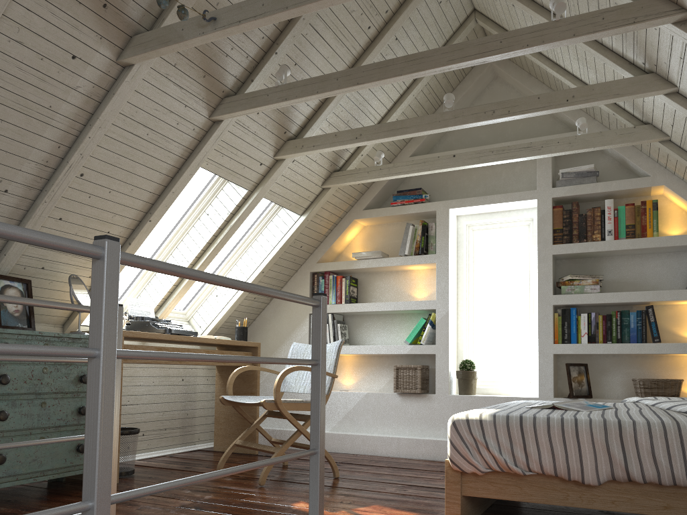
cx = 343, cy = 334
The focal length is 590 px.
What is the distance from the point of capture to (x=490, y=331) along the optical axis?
4.39 meters

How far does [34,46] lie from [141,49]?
39 cm

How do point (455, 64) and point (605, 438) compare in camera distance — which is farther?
point (455, 64)

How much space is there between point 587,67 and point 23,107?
109 inches

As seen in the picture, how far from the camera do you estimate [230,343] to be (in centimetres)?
398

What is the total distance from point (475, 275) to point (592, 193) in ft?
3.23

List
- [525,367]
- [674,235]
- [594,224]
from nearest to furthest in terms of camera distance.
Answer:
[674,235]
[594,224]
[525,367]

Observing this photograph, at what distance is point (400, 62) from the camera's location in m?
2.54

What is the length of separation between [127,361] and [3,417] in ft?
2.66

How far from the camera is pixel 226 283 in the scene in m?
1.29

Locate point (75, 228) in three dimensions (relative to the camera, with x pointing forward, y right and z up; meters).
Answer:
(2.97, -1.35, 0.53)

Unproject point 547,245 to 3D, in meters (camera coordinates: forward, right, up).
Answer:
(3.90, 1.35, 0.59)

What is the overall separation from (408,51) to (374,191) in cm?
110

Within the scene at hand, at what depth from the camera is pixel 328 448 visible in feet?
14.5

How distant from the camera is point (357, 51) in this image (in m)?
3.33

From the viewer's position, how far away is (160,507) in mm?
2564

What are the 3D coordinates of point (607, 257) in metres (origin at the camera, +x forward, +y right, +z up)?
(3.92, 1.75, 0.51)

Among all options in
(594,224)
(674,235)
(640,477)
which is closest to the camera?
(640,477)

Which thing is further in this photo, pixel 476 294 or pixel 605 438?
pixel 476 294

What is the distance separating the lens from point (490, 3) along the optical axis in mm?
3425

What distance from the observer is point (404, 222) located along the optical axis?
4570mm

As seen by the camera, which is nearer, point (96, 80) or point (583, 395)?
point (96, 80)

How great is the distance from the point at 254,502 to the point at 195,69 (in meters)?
2.01
